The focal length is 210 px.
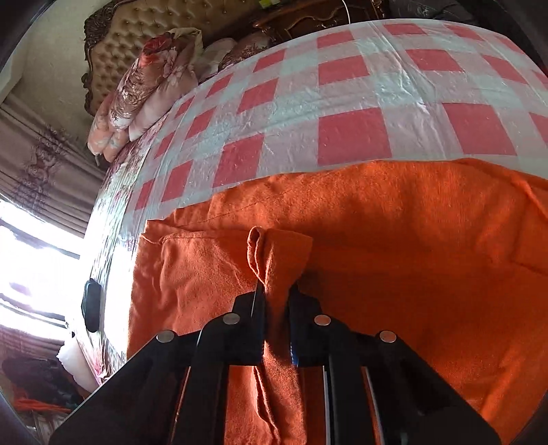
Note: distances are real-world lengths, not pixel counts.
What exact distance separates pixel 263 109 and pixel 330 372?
0.813 feet

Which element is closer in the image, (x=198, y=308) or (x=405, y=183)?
(x=405, y=183)

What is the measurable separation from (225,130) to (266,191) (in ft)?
0.50

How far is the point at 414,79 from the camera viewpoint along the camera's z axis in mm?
130

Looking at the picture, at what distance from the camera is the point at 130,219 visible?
334 millimetres

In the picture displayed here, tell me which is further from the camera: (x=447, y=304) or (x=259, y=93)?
(x=259, y=93)

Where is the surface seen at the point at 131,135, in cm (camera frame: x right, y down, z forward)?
(-94.3, -59.6, 104.2)

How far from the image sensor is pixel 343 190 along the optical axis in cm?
10.6

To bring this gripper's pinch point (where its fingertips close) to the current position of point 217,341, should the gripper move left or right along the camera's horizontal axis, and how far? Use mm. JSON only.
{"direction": "left", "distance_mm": 22}

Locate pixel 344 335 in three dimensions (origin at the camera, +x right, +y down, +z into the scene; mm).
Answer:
(25, 40, 67)

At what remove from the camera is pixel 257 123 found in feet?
0.70

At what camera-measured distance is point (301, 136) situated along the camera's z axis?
17.3cm

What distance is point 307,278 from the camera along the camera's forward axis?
0.11 meters

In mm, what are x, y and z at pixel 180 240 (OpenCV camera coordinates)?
(-87, 13, 180)

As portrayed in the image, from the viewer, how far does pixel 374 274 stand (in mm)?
99

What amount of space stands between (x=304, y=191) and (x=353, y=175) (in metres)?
0.03

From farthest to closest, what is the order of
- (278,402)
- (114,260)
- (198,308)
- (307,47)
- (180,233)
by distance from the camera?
(114,260), (307,47), (180,233), (198,308), (278,402)

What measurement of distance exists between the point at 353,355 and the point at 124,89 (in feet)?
4.22

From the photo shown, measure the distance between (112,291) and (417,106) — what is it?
0.52 metres

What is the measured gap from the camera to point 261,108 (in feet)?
0.72

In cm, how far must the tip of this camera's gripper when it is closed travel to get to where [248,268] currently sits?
2.2

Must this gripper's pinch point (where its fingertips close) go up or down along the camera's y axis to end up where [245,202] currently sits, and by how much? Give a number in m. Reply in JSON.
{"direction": "up", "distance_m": 0.054}

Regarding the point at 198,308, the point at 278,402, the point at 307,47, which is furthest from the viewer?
the point at 307,47

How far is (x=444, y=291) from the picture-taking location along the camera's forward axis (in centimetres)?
7.7

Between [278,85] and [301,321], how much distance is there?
0.26m

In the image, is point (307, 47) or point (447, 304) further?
point (307, 47)

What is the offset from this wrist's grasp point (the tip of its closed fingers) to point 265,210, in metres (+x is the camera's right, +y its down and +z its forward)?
(-0.008, -0.047, 0.007)
